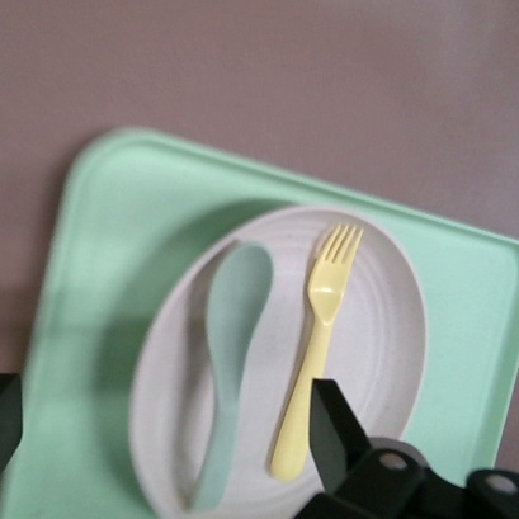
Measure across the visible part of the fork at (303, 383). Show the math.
Real size ≈ 15.4 cm
Endpoints: (280, 478), (343, 223)
Apparent size = sqrt((343 - 280)^2 + (478 - 223)^2) = 263 px
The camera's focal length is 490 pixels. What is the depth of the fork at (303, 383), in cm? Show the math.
Distance = focal length * real size / apparent size = 490 * 15.4 / 263 = 28.7 cm
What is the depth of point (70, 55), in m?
0.230
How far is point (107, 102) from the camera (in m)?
0.240
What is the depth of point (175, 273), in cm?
25.5
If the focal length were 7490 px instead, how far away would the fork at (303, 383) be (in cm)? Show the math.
Distance = focal length * real size / apparent size = 7490 * 15.4 / 263 = 438.6 cm
